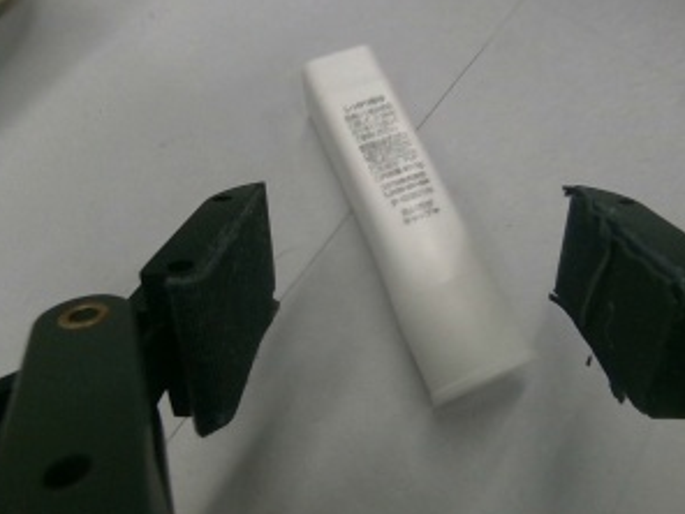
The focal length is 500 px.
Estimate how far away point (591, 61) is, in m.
0.16
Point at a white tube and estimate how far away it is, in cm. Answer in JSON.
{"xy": [468, 343], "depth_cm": 10.1}
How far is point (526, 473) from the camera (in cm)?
11.6
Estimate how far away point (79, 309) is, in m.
0.08
